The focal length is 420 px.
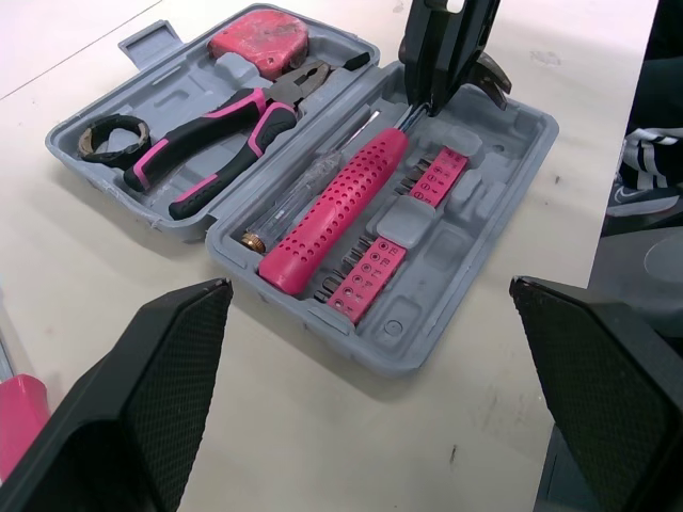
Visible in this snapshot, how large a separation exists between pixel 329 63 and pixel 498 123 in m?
0.134

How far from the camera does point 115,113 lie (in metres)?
0.266

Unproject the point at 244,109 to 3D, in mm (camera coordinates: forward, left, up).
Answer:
(261, 59, 92)

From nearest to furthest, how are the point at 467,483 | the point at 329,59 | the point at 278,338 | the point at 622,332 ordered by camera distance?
1. the point at 622,332
2. the point at 467,483
3. the point at 278,338
4. the point at 329,59

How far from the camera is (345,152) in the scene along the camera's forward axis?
246mm

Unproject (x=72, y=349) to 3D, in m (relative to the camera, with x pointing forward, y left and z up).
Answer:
(0.204, 0.131, -0.046)

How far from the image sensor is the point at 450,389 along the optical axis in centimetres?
18.5

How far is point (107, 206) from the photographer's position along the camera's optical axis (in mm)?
247

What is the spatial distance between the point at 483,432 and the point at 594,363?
124 millimetres

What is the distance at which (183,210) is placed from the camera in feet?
0.719

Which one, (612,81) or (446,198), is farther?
(612,81)

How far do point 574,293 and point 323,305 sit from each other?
0.118m

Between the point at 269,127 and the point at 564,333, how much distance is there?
21.3 centimetres

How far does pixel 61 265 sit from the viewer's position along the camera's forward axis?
229 millimetres

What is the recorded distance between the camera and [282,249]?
198mm

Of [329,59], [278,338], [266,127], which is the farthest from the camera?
[329,59]

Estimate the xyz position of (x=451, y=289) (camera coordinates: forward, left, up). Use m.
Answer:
(0.187, -0.050, -0.015)

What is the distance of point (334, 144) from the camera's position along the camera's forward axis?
24.8 cm

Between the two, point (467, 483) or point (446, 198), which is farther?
point (446, 198)

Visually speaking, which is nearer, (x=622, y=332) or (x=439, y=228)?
(x=622, y=332)

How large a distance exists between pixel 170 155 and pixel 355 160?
0.353 ft

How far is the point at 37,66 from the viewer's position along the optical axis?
33.2 cm

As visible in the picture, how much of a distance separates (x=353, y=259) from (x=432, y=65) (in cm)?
11.0
